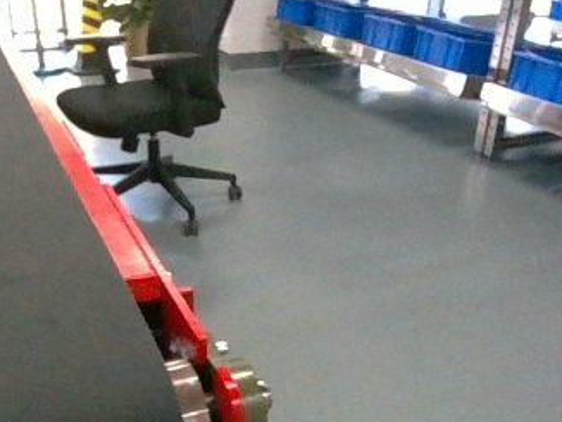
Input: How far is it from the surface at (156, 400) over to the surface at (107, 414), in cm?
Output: 3.4
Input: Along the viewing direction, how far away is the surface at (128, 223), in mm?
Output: 691
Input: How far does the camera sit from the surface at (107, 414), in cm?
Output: 43.6
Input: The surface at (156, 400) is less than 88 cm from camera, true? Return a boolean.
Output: True
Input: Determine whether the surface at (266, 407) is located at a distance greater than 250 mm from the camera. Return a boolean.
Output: True
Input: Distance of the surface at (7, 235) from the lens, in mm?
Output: 651
